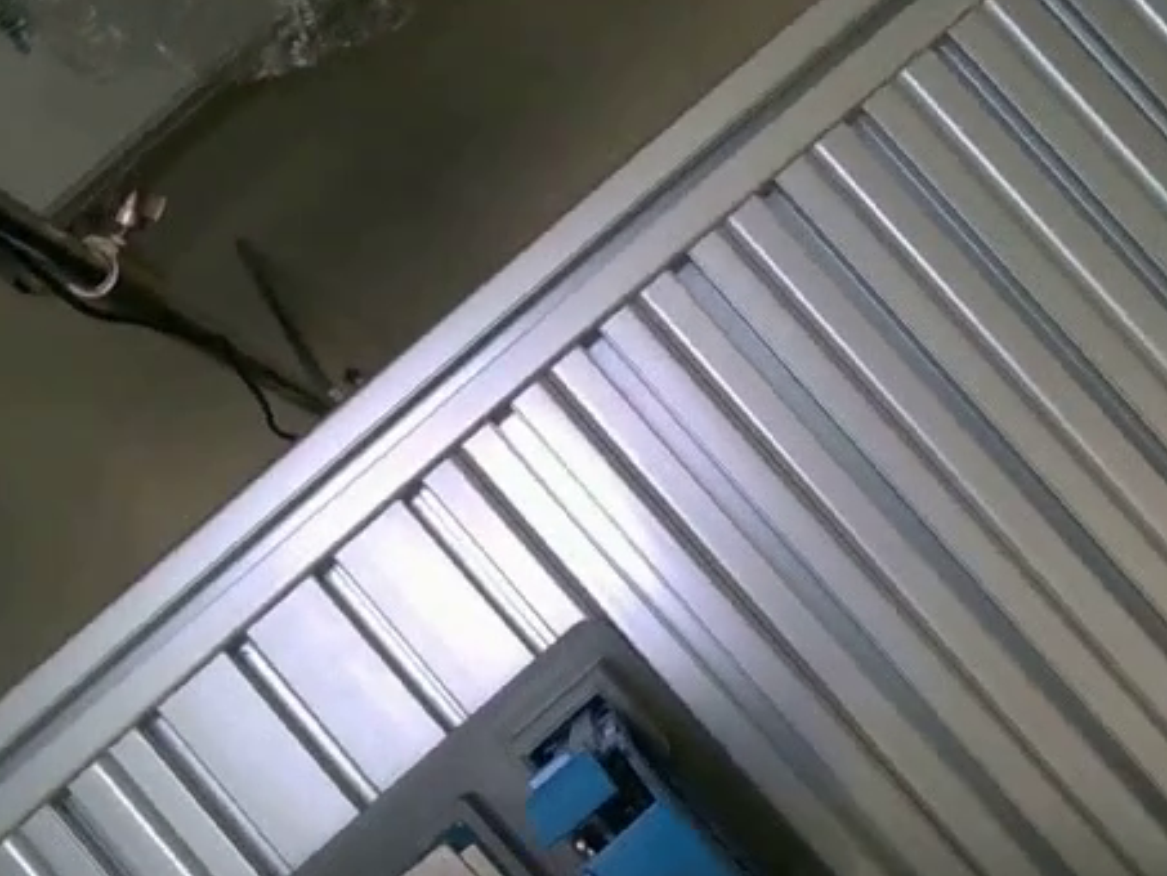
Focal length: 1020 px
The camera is thirteen inches above the table.
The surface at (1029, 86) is zero inches above the table.
